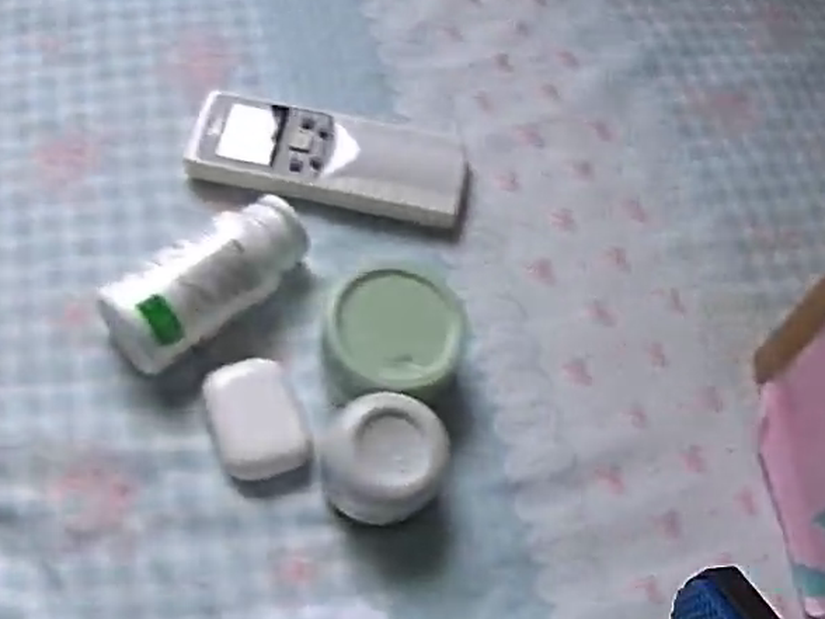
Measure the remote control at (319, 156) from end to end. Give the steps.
True size ≈ 15.7 cm
Endpoints: (193, 132), (464, 185)
Size in the image = √((464 - 193)² + (185 - 132)²) = 276 px
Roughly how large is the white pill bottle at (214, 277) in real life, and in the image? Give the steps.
True size ≈ 11.2 cm
Endpoints: (113, 340), (300, 225)
Size in the image = √((300 - 113)² + (340 - 225)²) = 220 px
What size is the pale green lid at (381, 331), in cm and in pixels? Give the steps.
True size ≈ 6.8 cm
Endpoints: (324, 329), (465, 334)
Size in the image = √((465 - 324)² + (334 - 329)²) = 141 px
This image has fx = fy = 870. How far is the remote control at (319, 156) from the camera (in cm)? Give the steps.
Distance = focal length × true size / size in the image = 870 × 15.7 / 276 = 49.5 cm
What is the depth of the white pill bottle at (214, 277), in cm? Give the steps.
Distance = focal length × true size / size in the image = 870 × 11.2 / 220 = 44.3 cm
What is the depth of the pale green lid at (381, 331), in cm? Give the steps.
Distance = focal length × true size / size in the image = 870 × 6.8 / 141 = 42.0 cm
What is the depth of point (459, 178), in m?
0.48
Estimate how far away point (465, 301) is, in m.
0.46
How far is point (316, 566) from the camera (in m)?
0.39
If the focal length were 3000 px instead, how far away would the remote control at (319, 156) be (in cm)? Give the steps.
Distance = focal length × true size / size in the image = 3000 × 15.7 / 276 = 170.7 cm
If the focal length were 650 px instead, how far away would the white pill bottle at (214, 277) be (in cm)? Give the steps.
Distance = focal length × true size / size in the image = 650 × 11.2 / 220 = 33.1 cm
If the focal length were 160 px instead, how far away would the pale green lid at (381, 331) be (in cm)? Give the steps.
Distance = focal length × true size / size in the image = 160 × 6.8 / 141 = 7.7 cm
